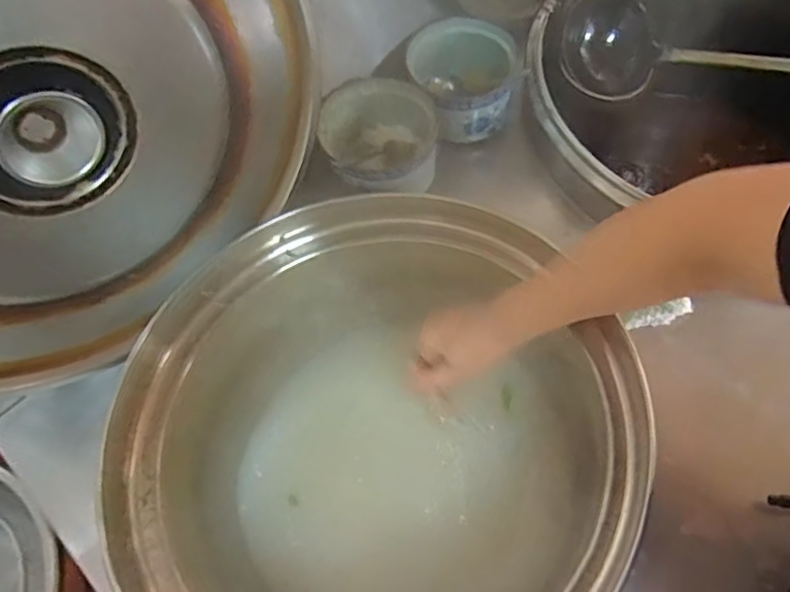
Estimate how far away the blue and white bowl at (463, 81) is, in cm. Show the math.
Endpoints: (463, 17), (463, 145)
True size ≈ 14.5 cm
Apparent size = 145 − 17 = 128 px
Focal length ≈ 630 px
Distance = focal length × true size / apparent size = 630 × 14.5 / 128 = 71.4 cm
